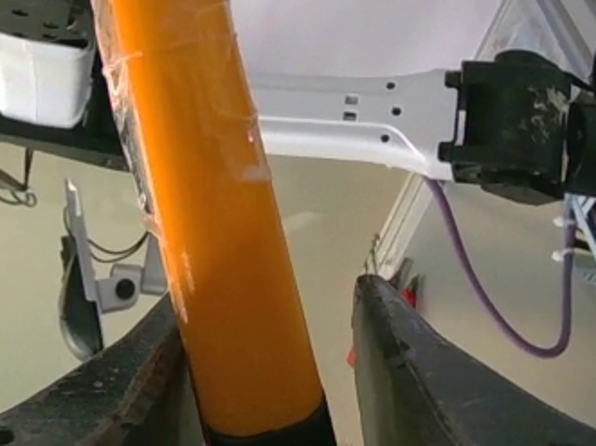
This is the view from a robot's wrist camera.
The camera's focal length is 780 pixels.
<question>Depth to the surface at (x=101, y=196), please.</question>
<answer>Roughly 90.7 centimetres from the viewpoint.</answer>
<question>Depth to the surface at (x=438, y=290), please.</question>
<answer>Roughly 85.7 centimetres from the viewpoint.</answer>
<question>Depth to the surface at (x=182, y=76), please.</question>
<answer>Roughly 10.2 centimetres from the viewpoint.</answer>
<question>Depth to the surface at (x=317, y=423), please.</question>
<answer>Roughly 10.8 centimetres from the viewpoint.</answer>
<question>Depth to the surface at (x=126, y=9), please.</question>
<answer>Roughly 10.2 centimetres from the viewpoint.</answer>
